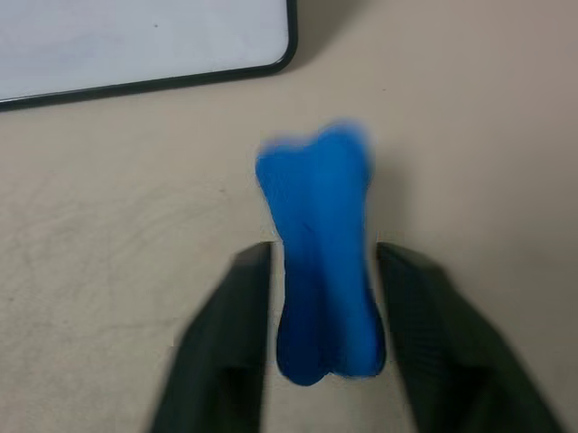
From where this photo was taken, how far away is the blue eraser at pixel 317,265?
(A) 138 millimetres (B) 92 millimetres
B
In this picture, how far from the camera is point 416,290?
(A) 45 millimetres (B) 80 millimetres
B
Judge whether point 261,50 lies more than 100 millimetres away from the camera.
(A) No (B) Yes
B
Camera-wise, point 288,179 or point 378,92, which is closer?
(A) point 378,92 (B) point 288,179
B
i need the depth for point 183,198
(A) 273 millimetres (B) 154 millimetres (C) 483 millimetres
B
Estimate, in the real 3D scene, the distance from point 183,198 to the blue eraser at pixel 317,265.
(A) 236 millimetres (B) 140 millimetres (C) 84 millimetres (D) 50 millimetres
C
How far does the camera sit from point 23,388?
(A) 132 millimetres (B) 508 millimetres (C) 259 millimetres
A
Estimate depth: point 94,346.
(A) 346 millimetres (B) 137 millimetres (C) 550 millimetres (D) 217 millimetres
B
